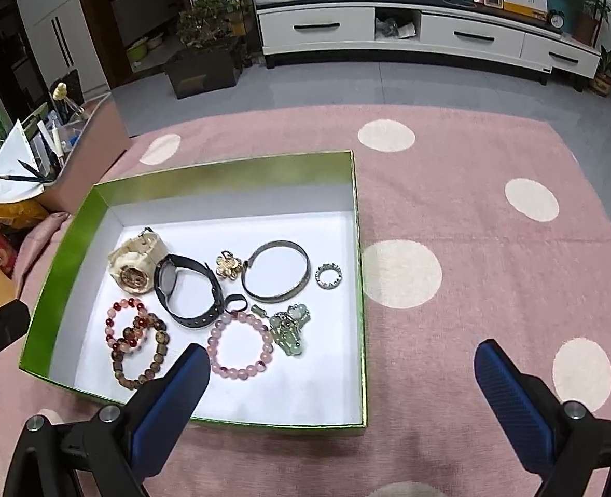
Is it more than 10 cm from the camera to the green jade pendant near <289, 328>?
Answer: yep
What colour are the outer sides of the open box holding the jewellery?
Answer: Shiny green
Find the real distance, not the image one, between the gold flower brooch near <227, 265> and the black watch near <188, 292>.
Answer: The black watch near <188, 292> lies at a distance from the gold flower brooch near <227, 265> of about 4.7 cm.
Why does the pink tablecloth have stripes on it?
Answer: The tablecloth actually has pale polka dots, not stripes.
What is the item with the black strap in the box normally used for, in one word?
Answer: Timekeeping
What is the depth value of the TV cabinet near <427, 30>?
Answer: From the viewpoint of this photo, the TV cabinet near <427, 30> is 128.2 cm away.
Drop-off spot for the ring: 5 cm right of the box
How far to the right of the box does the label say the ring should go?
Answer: 5 cm
